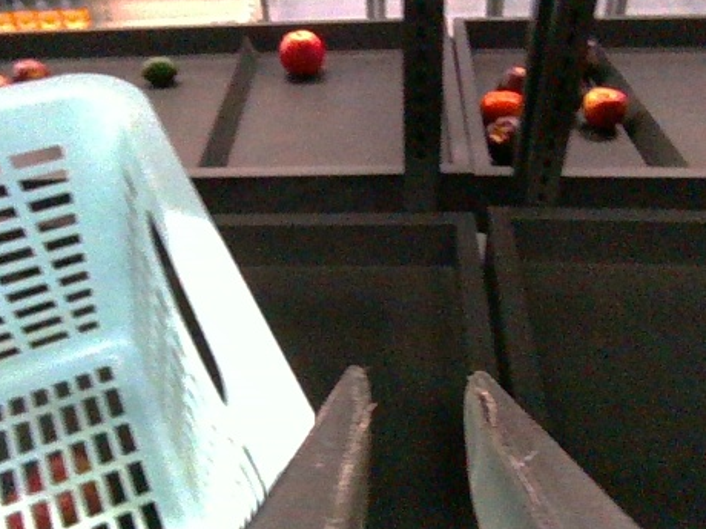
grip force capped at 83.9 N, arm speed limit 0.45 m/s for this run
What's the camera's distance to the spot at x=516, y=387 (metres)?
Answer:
It's 0.593 m away.
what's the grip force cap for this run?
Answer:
The grip force is capped at 83.9 N.
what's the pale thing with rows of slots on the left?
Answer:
It's a plastic basket.
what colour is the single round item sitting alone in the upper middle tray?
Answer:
It's red.
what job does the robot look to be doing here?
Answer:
It looks like it's moving fruit or vegetables between a basket and the shelf trays.
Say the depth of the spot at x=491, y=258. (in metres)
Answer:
The depth is 0.737 m.
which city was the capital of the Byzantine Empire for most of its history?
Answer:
Constantinople
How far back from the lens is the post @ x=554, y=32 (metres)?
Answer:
Close to 0.663 m.
